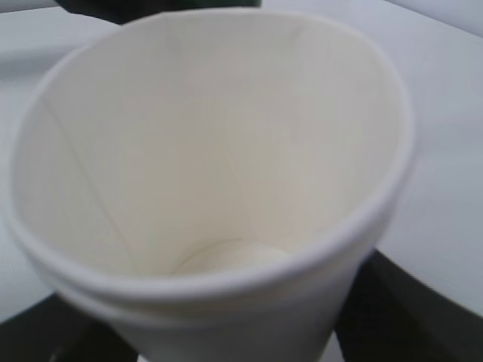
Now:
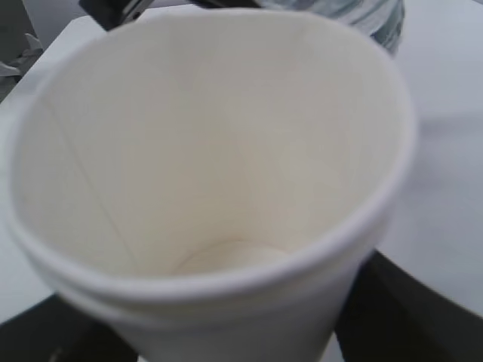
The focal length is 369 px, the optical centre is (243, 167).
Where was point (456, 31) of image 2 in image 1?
[351, 18]
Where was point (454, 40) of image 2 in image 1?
[351, 24]
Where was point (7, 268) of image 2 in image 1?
out of view
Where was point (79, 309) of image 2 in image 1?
on the gripper
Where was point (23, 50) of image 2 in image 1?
out of view
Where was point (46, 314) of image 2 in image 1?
on the gripper
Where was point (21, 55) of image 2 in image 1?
out of view
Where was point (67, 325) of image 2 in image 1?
on the gripper
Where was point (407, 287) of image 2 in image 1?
on the gripper
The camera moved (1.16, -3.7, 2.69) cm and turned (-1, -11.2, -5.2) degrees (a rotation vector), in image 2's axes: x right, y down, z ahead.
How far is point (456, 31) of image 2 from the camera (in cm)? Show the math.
In image 1: (351, 18)
Lens distortion: small
Without the rotation = (351, 18) rotated by (1, 11.2, 5.2) degrees = (452, 12)
Disparity in y = 12 - 31 = -19 px
Pixels from centre = 12 - 167 = -155 px
Depth = (focal length · move down - pixels from centre · move ahead) / disparity = (369 · (-3.7) - (-155) · 2.69) / (-19) = (-1365.3 - (-416.95)) / (-19) = -948.35 / (-19) = 49.9 cm
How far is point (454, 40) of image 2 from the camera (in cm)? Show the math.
In image 1: (351, 24)
Lens distortion: small
Without the rotation = (351, 24) rotated by (1, 11.2, 5.2) degrees = (451, 19)
Disparity in y = 19 - 40 = -21 px
Pixels from centre = 19 - 167 = -148 px
Depth = (focal length · move down - pixels from centre · move ahead) / disparity = (369 · (-3.7) - (-148) · 2.69) / (-21) = (-1365.3 - (-398.12)) / (-21) = -967.18 / (-21) = 46.1 cm
